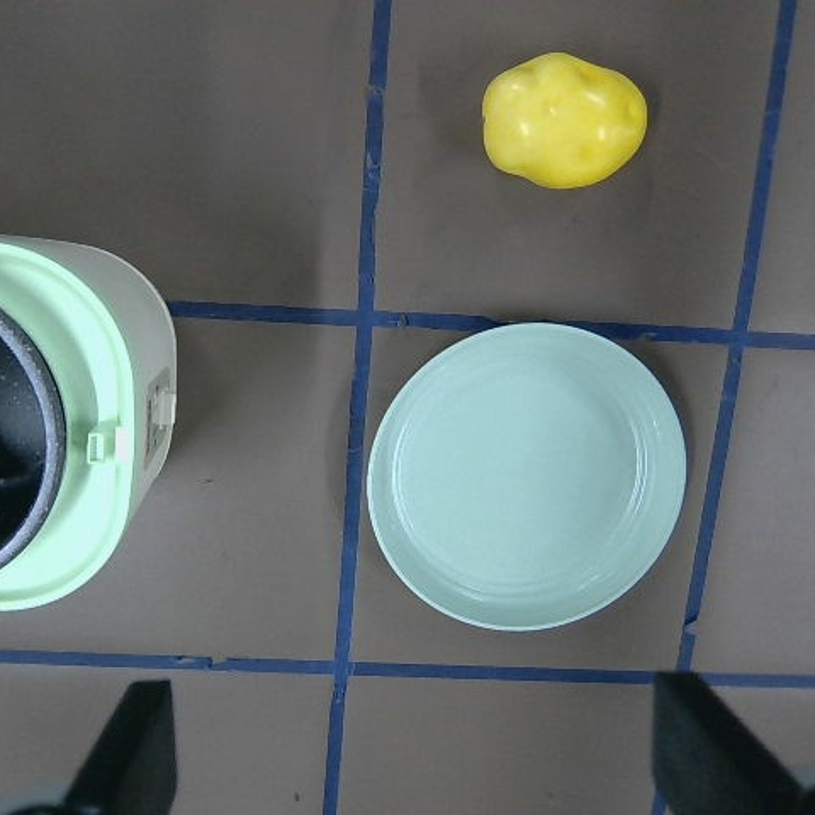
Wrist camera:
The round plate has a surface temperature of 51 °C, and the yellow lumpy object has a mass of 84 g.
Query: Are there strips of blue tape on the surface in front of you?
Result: Yes, blue tape runs across the surface in a grid.
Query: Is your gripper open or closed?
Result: My gripper is open.
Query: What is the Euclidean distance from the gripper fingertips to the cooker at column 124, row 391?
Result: ~20.9 cm
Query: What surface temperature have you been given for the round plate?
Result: 51 °C
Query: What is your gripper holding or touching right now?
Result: Nothing
